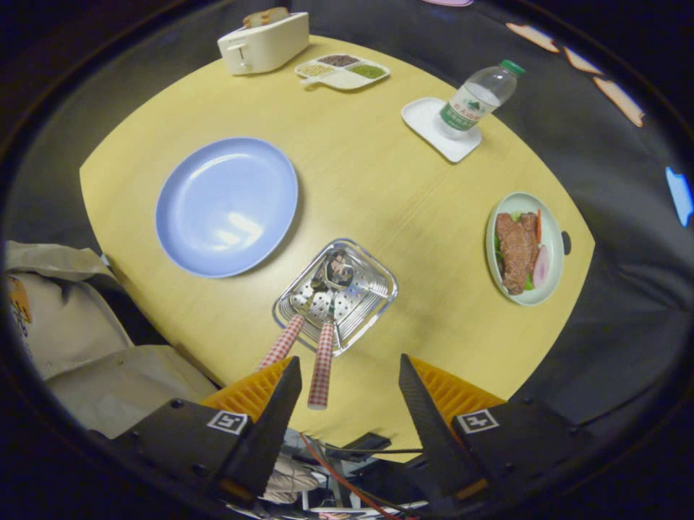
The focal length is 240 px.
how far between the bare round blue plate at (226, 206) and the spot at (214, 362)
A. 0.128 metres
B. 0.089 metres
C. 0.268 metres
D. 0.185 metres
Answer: C
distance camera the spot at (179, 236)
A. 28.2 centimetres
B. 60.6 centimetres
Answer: A
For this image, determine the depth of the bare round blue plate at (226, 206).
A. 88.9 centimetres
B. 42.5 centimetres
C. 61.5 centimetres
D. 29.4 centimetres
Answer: D
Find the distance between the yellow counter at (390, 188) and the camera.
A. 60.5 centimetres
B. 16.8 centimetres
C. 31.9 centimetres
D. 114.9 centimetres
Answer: C
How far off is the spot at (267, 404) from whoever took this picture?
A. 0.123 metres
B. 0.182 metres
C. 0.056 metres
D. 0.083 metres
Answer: D
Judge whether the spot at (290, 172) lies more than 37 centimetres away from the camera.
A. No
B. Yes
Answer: A
